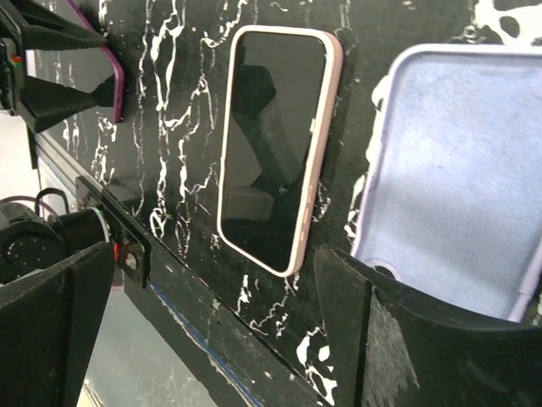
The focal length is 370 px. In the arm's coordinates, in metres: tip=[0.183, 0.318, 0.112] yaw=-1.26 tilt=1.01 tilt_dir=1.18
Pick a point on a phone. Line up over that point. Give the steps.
Phone: at (279, 145)
Going straight down, the gripper lands at: (347, 205)
Offset right in the image ~ -0.042 m
Offset up in the image ~ 0.031 m
Image right, in the arm's axes = (cos(yaw), sin(yaw)) = (cos(-1.26), sin(-1.26)) = (0.306, -0.952)
Image up, in the arm's axes = (-sin(yaw), cos(yaw)) = (0.952, 0.306)
Move = offset right * image right + offset up * image up = -0.042 * (0.306, -0.952) + 0.031 * (0.952, 0.306) = (0.017, 0.049) m
New position = tip + move = (0.183, 0.318) + (0.017, 0.049) = (0.200, 0.367) m
Length of the move = sqrt(0.017**2 + 0.049**2) = 0.052 m
Already lined up (within 0.02 m)? 0.052 >= 0.02, so no
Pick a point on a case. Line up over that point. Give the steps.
Case: at (464, 169)
Going straight down, the gripper lands at: (347, 205)
Offset right in the image ~ 0.057 m
Offset up in the image ~ 0.030 m
Image right, in the arm's axes = (cos(yaw), sin(yaw)) = (cos(-1.26), sin(-1.26)) = (0.306, -0.952)
Image up, in the arm's axes = (-sin(yaw), cos(yaw)) = (0.952, 0.306)
Move = offset right * image right + offset up * image up = 0.057 * (0.306, -0.952) + 0.030 * (0.952, 0.306) = (0.046, -0.045) m
New position = tip + move = (0.183, 0.318) + (0.046, -0.045) = (0.229, 0.273) m
Length of the move = sqrt(0.046**2 + (-0.045)**2) = 0.064 m
Already lined up (within 0.02 m)? 0.064 >= 0.02, so no
